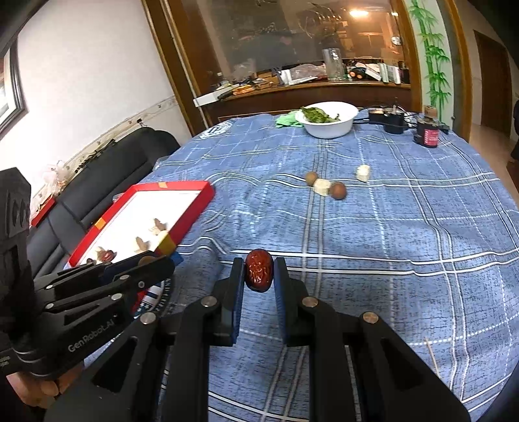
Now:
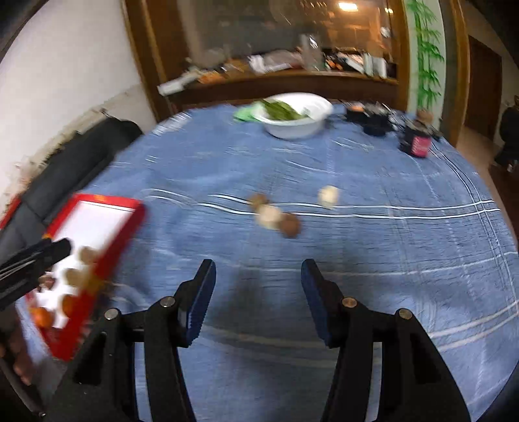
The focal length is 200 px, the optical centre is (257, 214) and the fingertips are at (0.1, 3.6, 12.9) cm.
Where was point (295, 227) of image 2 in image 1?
[343, 193]
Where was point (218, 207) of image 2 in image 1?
[282, 182]
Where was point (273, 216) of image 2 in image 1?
[326, 186]
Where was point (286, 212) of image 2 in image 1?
[335, 182]
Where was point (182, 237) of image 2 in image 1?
[257, 203]
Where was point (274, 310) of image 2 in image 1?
[334, 241]
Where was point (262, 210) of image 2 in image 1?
[317, 182]
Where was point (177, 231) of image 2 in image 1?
[251, 199]
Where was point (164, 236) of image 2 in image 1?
[243, 203]
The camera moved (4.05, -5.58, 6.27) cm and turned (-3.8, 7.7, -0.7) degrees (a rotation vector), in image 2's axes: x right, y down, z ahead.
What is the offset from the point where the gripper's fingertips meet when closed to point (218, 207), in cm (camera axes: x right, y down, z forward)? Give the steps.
In image 1: (282, 182)
Lens distortion: small
Corrected for the turn = (282, 182) rotated by (3.8, -7.7, 0.7) degrees = (256, 169)
Shift in x = 256 − 218 = 38 px
Pixels from centre = 256 − 257 = -1 px
Depth = (focal length × move right − pixels from centre × move ahead) / shift = (200 × 4.05 − (-1) × 6.27) / 38 = (810 − (-6.27)) / 38 = 816.27 / 38 = 21.5 cm
Right of the camera = (x − centre x) × depth / focal length = (218 − 257) × 21.5 / 200 = -4.2 cm
Down from the camera = (y − centre y) × depth / focal length = (207 − 214) × 21.5 / 200 = -0.8 cm
From the fingertips = (right, down, depth) − fingertips = (-4.2, -0.8, 21.5) − (0.1, 3.6, 12.9) = (-4.3, -4.4, 8.6) cm
Between the fingers? no
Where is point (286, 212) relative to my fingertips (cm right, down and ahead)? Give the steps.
In image 1: (335, 182)
Lens distortion: too large to triangulate
Depth ≈ 19.1 cm
Right of the camera ≈ 2.9 cm
Down from the camera ≈ -0.1 cm
From the fingertips = (right, down, depth) − fingertips = (2.9, -0.1, 19.1) − (0.1, 3.6, 12.9) = (2.8, -3.7, 6.2) cm
Between the fingers? no
